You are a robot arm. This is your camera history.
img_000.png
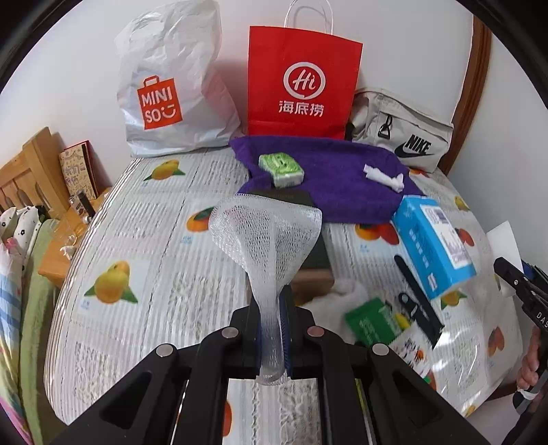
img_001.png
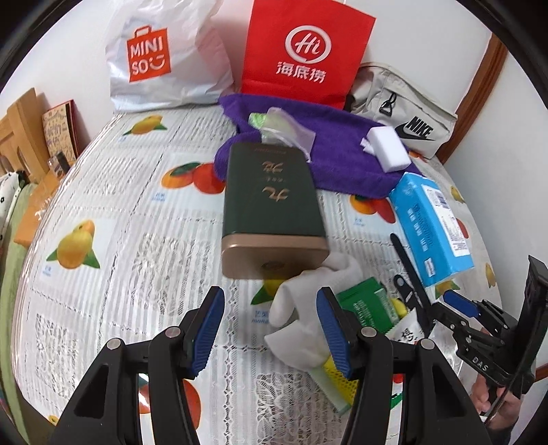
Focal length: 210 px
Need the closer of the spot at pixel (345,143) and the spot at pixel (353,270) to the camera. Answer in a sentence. Pretty sure it's the spot at pixel (353,270).
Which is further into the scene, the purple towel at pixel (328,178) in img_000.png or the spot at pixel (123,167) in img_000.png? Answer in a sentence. The spot at pixel (123,167) in img_000.png is further.
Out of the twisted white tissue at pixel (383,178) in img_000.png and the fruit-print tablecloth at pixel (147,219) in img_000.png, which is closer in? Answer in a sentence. The fruit-print tablecloth is closer.
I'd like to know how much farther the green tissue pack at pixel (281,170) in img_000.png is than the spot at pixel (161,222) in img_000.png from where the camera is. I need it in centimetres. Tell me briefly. 5 cm.
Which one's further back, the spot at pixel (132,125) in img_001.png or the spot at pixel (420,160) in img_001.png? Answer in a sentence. The spot at pixel (420,160) in img_001.png is further away.
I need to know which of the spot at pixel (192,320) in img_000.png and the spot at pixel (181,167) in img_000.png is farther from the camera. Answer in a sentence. I'd go with the spot at pixel (181,167) in img_000.png.
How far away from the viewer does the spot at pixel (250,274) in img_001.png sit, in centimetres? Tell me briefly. 18 cm.
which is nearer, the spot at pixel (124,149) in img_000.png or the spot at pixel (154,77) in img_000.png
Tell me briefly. the spot at pixel (154,77) in img_000.png
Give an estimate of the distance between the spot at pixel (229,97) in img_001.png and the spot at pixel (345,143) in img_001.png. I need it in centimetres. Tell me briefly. roughly 22 cm
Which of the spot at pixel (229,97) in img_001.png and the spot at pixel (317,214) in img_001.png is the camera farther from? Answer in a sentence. The spot at pixel (229,97) in img_001.png sits farther back.
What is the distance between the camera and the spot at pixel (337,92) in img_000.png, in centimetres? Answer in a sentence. That's 35 cm.
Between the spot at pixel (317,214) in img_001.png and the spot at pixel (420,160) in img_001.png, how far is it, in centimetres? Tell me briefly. Straight line: 48 cm.
